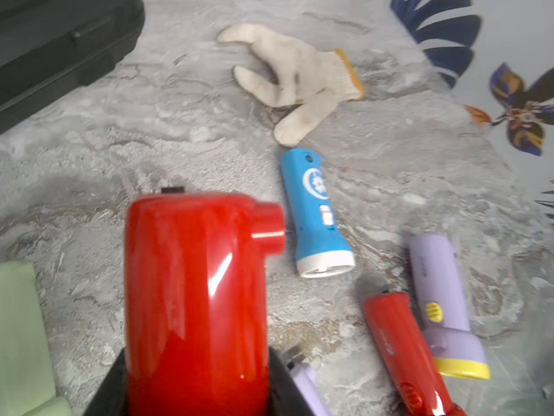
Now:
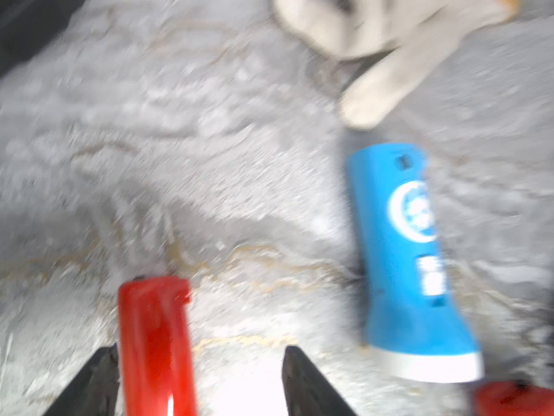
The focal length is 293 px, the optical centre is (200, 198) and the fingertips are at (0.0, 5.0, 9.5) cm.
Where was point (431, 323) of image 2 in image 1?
[329, 236]
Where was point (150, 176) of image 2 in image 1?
[160, 161]
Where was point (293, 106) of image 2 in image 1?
[247, 130]
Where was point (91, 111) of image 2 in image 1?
[123, 119]
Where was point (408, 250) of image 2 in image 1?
[314, 202]
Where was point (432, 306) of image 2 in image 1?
[329, 230]
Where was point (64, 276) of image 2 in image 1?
[102, 217]
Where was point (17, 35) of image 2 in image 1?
[86, 70]
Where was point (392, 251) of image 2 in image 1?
[306, 203]
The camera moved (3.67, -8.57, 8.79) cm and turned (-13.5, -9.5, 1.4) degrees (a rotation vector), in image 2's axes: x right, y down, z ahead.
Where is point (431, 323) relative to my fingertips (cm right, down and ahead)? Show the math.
In image 1: (329, 236)
Lens distortion: small
Corrected for the turn = (329, 236) rotated by (13.5, 9.5, -1.4) degrees = (392, 163)
Disparity in y = 163 - 323 = -160 px
Pixels from centre = 163 - 198 = -35 px
Depth = (focal length × move down - pixels from centre × move ahead) / disparity = (293 × (-8.57) - (-35) × 8.79) / (-160) = (-2511.01 - (-307.65)) / (-160) = -2203.36 / (-160) = 13.8 cm
Right of the camera ≈ 10.9 cm
Down from the camera ≈ 5.5 cm
From the fingertips = (right, down, depth) - fingertips = (10.9, 5.5, 13.8) - (0.0, 5.0, 9.5) = (10.9, 0.5, 4.3) cm
Between the fingers? no
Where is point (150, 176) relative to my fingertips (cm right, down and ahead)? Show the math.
In image 1: (160, 161)
Lens distortion: small
Corrected for the turn = (160, 161) rotated by (13.5, 9.5, -1.4) degrees = (206, 88)
Disparity in y = 88 - 176 = -88 px
Pixels from centre = 88 - 198 = -110 px
Depth = (focal length × move down - pixels from centre × move ahead) / disparity = (293 × (-8.57) - (-110) × 8.79) / (-88) = (-2511.01 - (-966.9)) / (-88) = -1544.11 / (-88) = 17.5 cm
Right of the camera = (x - centre x) × depth / focal length = (150 - 200) × 17.5 / 293 = -3.0 cm
Down from the camera = (y - centre y) × depth / focal length = (176 - 198) × 17.5 / 293 = -1.3 cm
From the fingertips = (right, down, depth) - fingertips = (-3.0, -1.3, 17.5) - (0.0, 5.0, 9.5) = (-3.0, -6.3, 8.0) cm
Between the fingers? no
